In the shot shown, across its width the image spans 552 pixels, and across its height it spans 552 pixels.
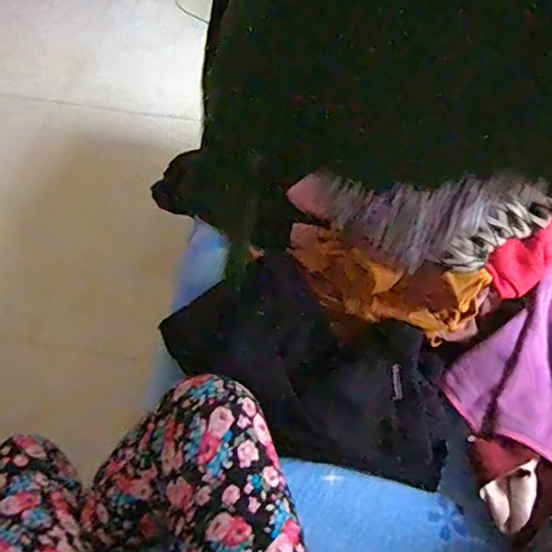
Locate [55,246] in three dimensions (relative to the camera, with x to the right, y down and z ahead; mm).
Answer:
(-641, -85, 1608)

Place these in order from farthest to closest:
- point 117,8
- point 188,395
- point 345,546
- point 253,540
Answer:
point 117,8
point 345,546
point 188,395
point 253,540

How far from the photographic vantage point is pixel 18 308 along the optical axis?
1.527 metres

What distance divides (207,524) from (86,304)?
3.785ft

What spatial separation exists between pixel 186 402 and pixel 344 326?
0.880 ft

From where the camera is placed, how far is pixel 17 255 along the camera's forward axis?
5.191 ft

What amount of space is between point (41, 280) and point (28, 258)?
80 mm

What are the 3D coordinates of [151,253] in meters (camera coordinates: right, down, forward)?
(-0.367, -0.067, 1.625)

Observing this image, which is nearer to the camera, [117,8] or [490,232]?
[490,232]

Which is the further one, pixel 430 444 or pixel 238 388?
pixel 430 444

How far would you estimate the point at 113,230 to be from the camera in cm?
164.8

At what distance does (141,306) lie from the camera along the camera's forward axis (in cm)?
158.4

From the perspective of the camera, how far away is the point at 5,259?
1569mm

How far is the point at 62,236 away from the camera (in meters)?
1.620

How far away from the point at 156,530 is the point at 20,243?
1.200m

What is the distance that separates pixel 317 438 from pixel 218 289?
0.241 meters

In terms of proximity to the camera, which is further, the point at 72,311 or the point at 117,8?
the point at 117,8

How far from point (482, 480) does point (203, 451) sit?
0.348 m

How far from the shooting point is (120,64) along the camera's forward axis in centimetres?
196.1

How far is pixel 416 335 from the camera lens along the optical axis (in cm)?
74.2

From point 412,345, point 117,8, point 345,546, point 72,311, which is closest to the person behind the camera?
point 345,546

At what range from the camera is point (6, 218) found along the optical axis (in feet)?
5.274

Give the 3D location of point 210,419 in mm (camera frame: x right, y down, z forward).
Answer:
(-66, 145, 556)
